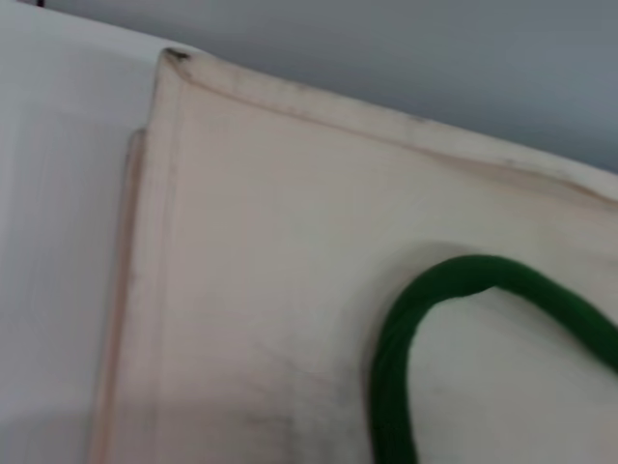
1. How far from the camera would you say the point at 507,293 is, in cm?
29.6 centimeters or so.
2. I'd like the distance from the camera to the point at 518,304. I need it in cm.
Maybe 29.7 centimeters.
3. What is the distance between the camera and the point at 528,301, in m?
Somewhere near 0.300 meters.
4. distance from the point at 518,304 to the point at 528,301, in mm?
~7 millimeters
